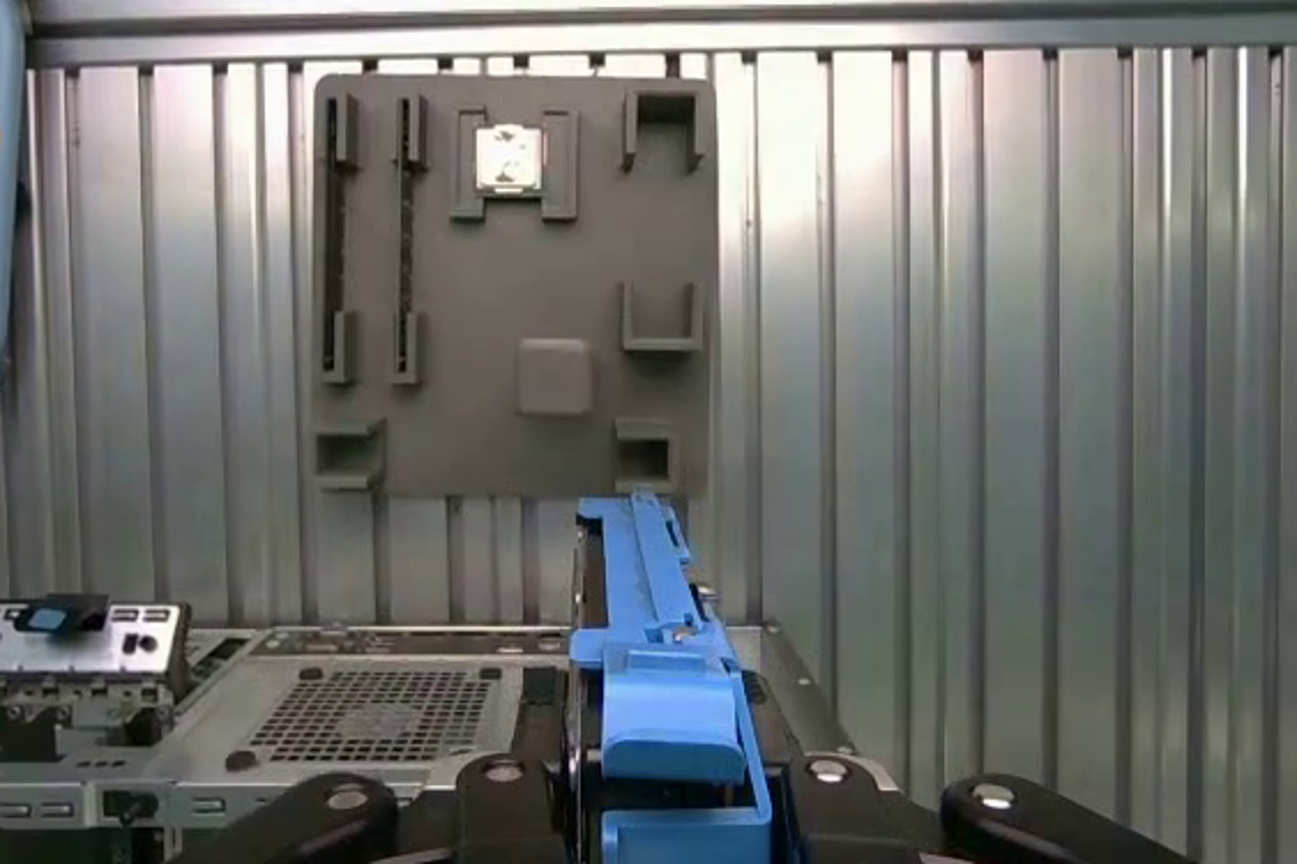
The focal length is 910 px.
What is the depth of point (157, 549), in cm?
48.9
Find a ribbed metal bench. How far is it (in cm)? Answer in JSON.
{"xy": [1014, 372], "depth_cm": 48.6}
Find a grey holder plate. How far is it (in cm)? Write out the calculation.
Position in the image: (517, 286)
Endpoints: (508, 496), (519, 76)
Apparent span = sqrt((519 - 508)**2 + (496 - 76)**2) = 420 px
True span ~ 21.9 cm
Depth = focal length * true span / apparent span = 910 * 21.9 / 420 = 47.5 cm
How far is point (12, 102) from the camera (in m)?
0.450
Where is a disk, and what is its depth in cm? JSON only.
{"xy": [639, 600], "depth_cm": 16.5}
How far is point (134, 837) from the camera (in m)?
0.470
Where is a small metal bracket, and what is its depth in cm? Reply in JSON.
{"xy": [67, 643], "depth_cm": 35.5}
